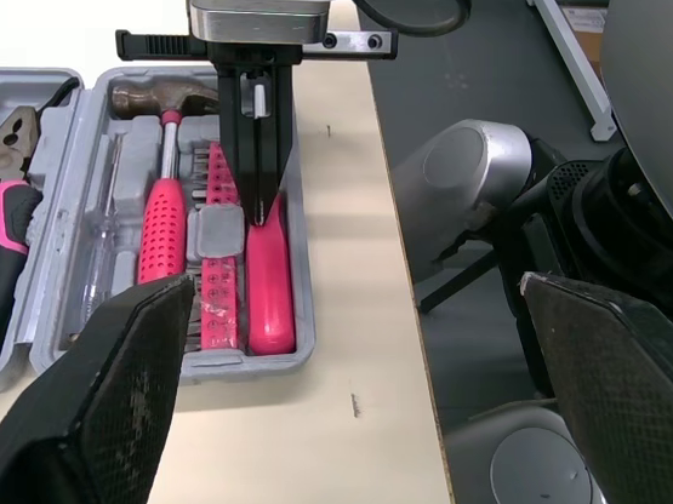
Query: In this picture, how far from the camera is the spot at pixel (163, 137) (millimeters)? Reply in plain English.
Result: About 266 millimetres.
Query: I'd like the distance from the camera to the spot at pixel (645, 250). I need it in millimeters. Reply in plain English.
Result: About 289 millimetres.
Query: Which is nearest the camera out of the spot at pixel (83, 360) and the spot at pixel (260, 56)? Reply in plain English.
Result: The spot at pixel (83, 360) is nearer.
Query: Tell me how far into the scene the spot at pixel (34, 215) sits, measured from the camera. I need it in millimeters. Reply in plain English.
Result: 228 millimetres or so.
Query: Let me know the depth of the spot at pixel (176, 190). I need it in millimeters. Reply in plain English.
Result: 245 millimetres, roughly.
